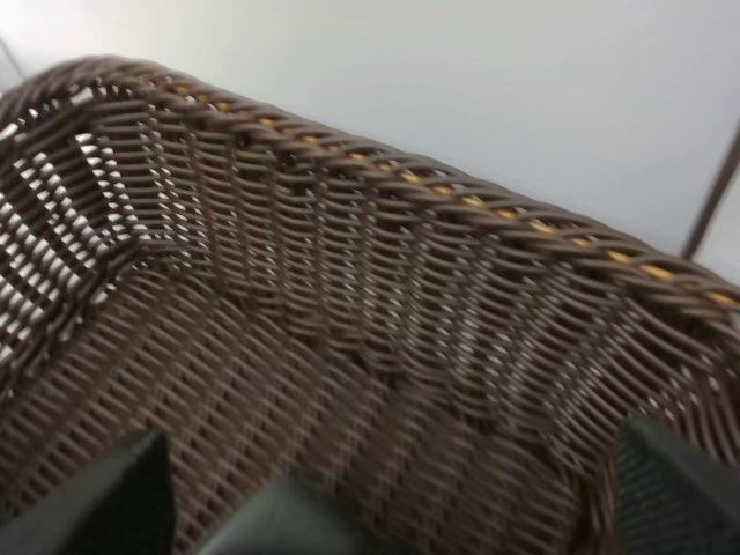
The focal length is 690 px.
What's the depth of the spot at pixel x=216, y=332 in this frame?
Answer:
Approximately 35.0cm
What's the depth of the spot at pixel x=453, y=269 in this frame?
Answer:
Approximately 27.4cm
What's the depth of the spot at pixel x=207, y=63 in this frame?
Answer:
Approximately 36.7cm
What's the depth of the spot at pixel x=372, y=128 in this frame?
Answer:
Approximately 34.0cm
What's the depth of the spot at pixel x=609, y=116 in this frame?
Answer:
Approximately 27.1cm
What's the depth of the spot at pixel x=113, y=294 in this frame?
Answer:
Approximately 36.2cm
